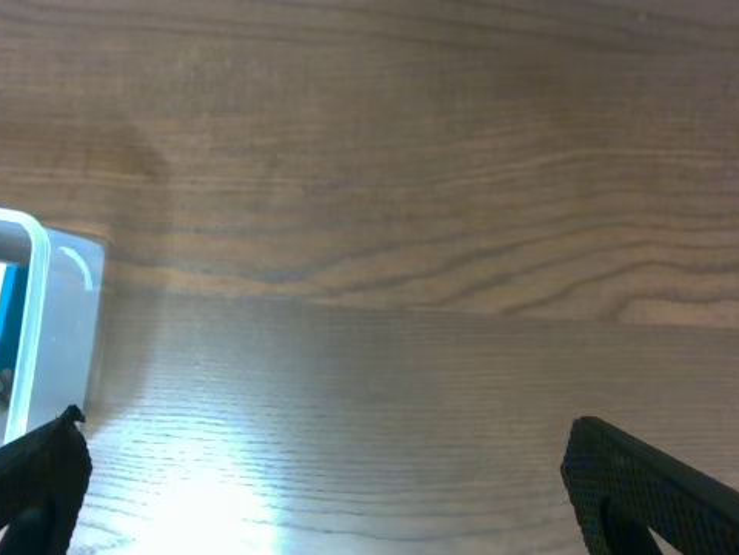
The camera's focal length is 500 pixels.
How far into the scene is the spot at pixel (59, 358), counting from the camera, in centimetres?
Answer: That's 33.4 cm.
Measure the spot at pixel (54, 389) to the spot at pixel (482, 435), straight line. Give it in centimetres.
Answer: approx 30.3 cm
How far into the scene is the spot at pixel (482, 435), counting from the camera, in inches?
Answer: Its depth is about 14.2 in.
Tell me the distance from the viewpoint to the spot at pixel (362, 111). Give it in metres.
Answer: 0.364 m.
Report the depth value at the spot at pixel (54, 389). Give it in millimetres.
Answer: About 331 mm.
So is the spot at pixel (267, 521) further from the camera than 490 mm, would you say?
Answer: no
